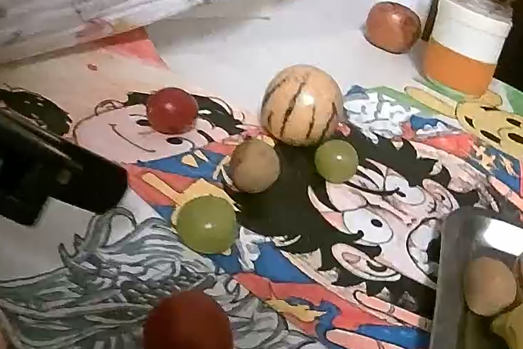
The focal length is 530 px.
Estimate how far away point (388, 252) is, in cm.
26.4
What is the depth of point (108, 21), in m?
0.354
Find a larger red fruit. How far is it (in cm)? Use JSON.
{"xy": [188, 337], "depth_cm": 16.7}
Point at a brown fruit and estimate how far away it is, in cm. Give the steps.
Pixel: (255, 164)
Endpoints: (225, 168), (281, 163)
Size in pixels = sqrt((281 - 225)^2 + (168 - 163)^2) = 56 px
Physical size ≈ 2.9 cm
Distance = focal length * physical size / size in pixels = 530 * 2.9 / 56 = 27.4 cm
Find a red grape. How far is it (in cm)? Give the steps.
Pixel: (170, 110)
Endpoints: (146, 111), (198, 111)
Size in pixels = 198 - 146 = 52 px
Physical size ≈ 3.1 cm
Distance = focal length * physical size / size in pixels = 530 * 3.1 / 52 = 31.6 cm
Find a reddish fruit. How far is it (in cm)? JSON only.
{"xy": [392, 25], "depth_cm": 55.1}
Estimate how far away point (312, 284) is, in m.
0.233
